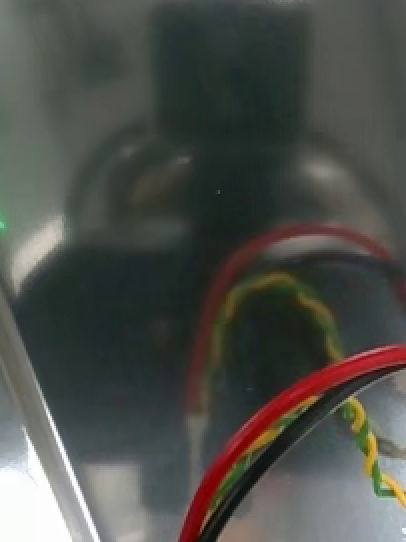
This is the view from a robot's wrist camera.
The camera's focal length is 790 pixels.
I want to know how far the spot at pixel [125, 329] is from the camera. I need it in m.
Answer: Its depth is about 0.117 m.
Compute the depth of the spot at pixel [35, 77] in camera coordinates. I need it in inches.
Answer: 4.2 in or so.
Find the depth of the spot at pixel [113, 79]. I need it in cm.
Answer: It's 10.8 cm away.
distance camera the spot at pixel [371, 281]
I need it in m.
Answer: Somewhere near 0.113 m.
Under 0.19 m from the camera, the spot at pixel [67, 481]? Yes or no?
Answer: Yes
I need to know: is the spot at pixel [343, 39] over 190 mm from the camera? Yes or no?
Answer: No
